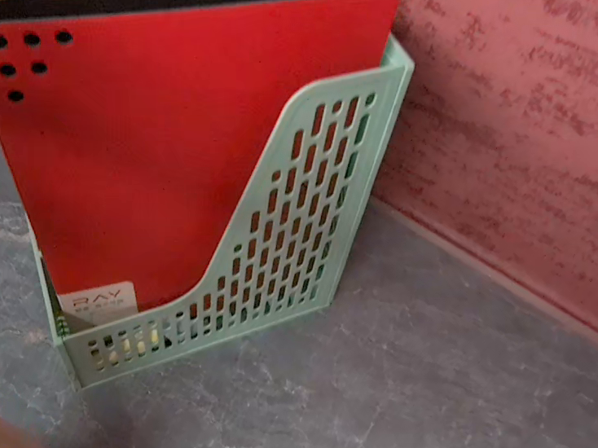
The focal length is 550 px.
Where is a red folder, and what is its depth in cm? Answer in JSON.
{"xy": [134, 102], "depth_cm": 31.2}
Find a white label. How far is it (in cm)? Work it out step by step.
Location: (101, 305)
Endpoints: (64, 312), (135, 298)
Apparent size = √((135 − 64)² + (312 − 298)²) = 72 px
True size ≈ 5.8 cm
Distance = focal length × true size ÷ apparent size = 550 × 5.8 ÷ 72 = 44.3 cm
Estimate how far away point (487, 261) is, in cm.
63.5
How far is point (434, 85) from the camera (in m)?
0.541
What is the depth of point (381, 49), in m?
0.343
